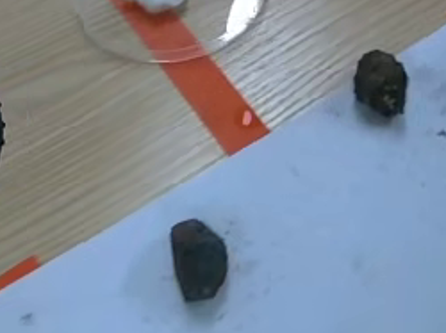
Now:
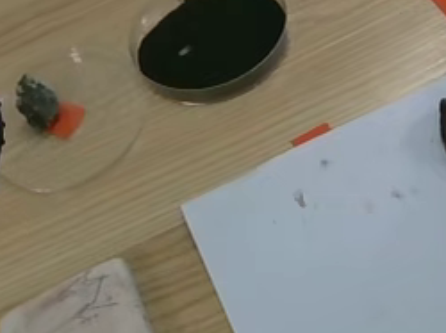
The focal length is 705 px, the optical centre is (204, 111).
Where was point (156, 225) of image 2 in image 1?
out of view
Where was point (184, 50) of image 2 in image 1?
out of view
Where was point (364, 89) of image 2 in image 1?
[84, 204]
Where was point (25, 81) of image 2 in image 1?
out of view
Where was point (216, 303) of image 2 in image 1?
out of view
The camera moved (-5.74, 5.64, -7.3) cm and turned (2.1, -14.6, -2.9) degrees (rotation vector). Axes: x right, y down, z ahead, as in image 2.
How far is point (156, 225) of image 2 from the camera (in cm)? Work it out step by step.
In image 1: out of view, so can't triangulate
Estimated depth: about 33.1 cm
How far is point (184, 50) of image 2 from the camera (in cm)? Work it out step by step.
In image 1: out of view, so can't triangulate
Estimated depth: about 38.9 cm
